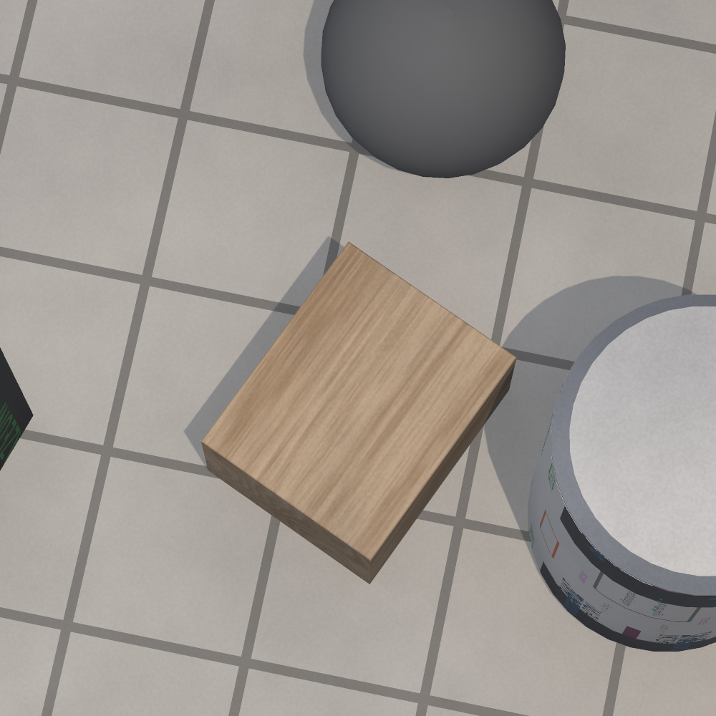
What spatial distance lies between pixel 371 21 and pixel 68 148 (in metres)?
0.106

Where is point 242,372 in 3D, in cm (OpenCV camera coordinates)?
(-3.2, 0.4, 84.5)

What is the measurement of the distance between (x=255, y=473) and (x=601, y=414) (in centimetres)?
10.9

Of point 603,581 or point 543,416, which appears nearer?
point 603,581

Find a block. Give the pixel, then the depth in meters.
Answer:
[359,412], 0.801 meters

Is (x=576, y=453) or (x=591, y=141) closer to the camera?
(x=576, y=453)

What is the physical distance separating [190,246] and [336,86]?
0.224ft

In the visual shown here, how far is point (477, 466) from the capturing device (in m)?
0.839

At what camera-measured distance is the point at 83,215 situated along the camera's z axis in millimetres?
855

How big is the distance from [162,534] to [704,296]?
0.179 metres

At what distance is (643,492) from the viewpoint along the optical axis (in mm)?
726

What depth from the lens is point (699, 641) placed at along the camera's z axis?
2.656ft

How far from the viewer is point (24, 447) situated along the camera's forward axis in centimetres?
84.0

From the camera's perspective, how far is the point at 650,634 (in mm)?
794

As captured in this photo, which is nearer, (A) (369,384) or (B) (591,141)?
(A) (369,384)

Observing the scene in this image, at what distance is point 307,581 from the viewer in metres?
0.832

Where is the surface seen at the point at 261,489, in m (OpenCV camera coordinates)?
(-0.025, 0.035, 0.805)

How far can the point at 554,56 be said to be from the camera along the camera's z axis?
32.10 inches
